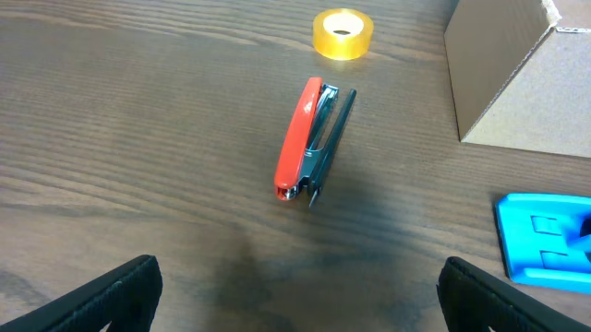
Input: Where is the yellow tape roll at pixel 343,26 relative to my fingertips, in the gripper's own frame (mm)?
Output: Right 43 mm, then up 67 mm, then forward 241 mm
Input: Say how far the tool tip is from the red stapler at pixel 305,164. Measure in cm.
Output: 10.7 cm
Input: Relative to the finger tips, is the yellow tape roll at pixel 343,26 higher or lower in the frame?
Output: Higher
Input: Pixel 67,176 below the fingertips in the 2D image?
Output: No
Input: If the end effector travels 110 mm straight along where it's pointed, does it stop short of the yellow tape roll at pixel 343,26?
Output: Yes
